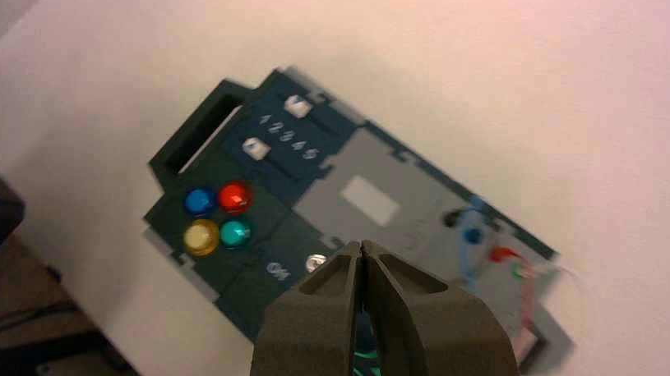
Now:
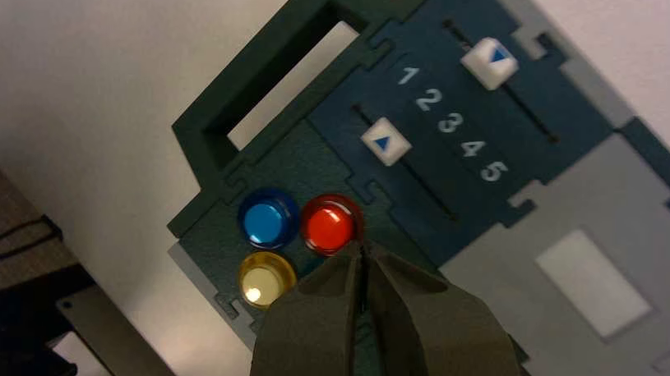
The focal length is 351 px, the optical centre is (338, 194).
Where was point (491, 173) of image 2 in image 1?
[308, 155]
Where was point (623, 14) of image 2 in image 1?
[390, 90]
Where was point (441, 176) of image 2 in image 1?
[286, 161]
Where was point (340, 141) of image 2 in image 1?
[235, 154]
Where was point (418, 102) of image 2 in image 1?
[269, 130]
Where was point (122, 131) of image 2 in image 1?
[114, 196]
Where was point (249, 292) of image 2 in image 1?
[190, 242]
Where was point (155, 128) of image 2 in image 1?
[136, 190]
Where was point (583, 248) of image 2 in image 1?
[359, 182]
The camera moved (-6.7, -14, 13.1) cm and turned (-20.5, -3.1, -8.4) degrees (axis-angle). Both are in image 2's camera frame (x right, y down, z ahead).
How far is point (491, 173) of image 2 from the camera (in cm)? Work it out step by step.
Match in image 1: (308, 155)
Lens distortion: small
Without the rotation = (308, 155) rotated by (20.5, 3.1, 8.4) degrees = (342, 14)
Disparity in y = 14 - 173 = -159 px
Pixels from centre = 14 - 194 = -180 px
Depth = (focal length * move down - pixels from centre * move ahead) / disparity = (351 * (-14) - (-180) * 13.1) / (-159) = (-4914 - (-2358)) / (-159) = -2556 / (-159) = 16.1 cm
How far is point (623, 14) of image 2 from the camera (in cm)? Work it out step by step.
Match in image 1: (390, 90)
Lens distortion: small
Without the rotation = (390, 90) rotated by (20.5, 3.1, 8.4) degrees = (450, -59)
Disparity in x = 450 - 623 = -173 px
Pixels from centre = 450 - 338 = 112 px
Depth = (focal length * move right - pixels from centre * move ahead) / disparity = (351 * (-6.7) - 112 * 13.1) / (-173) = (-2351.7 - 1467.2) / (-173) = -3818.9 / (-173) = 22.1 cm
